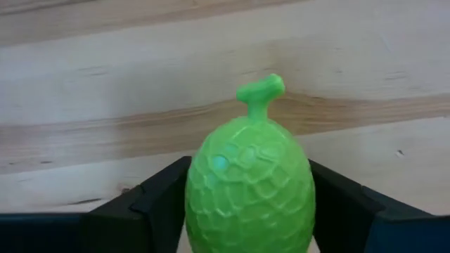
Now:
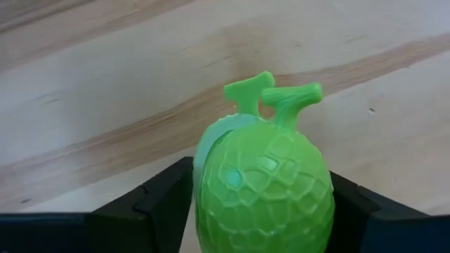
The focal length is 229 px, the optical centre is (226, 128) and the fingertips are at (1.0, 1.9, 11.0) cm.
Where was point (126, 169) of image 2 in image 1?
[149, 153]
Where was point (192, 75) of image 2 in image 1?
[231, 79]
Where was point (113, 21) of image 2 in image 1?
[173, 13]
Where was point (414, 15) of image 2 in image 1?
out of view
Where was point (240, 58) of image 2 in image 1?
[280, 73]
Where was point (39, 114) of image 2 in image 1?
[83, 84]
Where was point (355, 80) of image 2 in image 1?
[389, 118]
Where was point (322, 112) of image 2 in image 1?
[349, 143]
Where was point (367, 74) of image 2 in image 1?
[403, 115]
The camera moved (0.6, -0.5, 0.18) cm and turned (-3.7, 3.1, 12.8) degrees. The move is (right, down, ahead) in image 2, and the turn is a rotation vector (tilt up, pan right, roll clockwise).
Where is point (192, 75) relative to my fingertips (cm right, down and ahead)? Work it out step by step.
Match in image 1: (231, 79)
Lens distortion: small
With the camera's turn undone = (231, 79) rotated by (3.7, -3.1, -12.8) degrees = (206, 65)
Disparity in x = 206 - 192 = 14 px
Pixels from centre = 206 - 226 = -20 px
Depth = (focal length × move right - pixels from centre × move ahead) / disparity = (229 × 0.6 - (-20) × 0.18) / 14 = (137.4 - (-3.6)) / 14 = 141 / 14 = 10.1 cm
Right of the camera = (x - centre x) × depth / focal length = (192 - 226) × 10.1 / 229 = -1.5 cm
Down from the camera = (y - centre y) × depth / focal length = (75 - 128) × 10.1 / 229 = -2.3 cm
From the fingertips = (right, down, depth) - fingertips = (-1.5, -2.3, 10.1) - (1.0, 1.9, 11.0) = (-2.5, -4.2, -0.9) cm
Between the fingers? no
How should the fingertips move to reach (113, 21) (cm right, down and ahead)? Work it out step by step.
Match in image 1: (173, 13)
Lens distortion: small
With the camera's turn undone = (173, 13) rotated by (3.7, -3.1, -12.8) degrees = (131, 9)
Disparity in x = 131 - 113 = 18 px
Pixels from centre = 131 - 226 = -95 px
Depth = (focal length × move right - pixels from centre × move ahead) / disparity = (229 × 0.6 - (-95) × 0.18) / 18 = (137.4 - (-17.1)) / 18 = 154.5 / 18 = 8.6 cm
Right of the camera = (x - centre x) × depth / focal length = (113 - 226) × 8.6 / 229 = -4.2 cm
Down from the camera = (y - centre y) × depth / focal length = (21 - 128) × 8.6 / 229 = -4.0 cm
From the fingertips = (right, down, depth) - fingertips = (-4.2, -4.0, 8.6) - (1.0, 1.9, 11.0) = (-5.2, -5.9, -2.4) cm
Between the fingers? no
